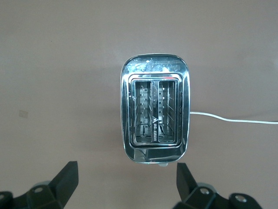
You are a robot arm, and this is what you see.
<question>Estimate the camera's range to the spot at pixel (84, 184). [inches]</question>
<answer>23.5in.</answer>
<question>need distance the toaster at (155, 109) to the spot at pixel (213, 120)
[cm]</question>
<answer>approx 28.4cm</answer>
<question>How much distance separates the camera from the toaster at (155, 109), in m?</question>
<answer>Somewhere near 0.376m.</answer>
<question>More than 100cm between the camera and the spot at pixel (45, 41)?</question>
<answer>nope</answer>
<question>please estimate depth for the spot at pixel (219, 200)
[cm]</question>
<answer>I'd say 10.3cm.</answer>
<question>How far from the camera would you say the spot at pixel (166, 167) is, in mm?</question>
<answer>It's about 585mm away.</answer>
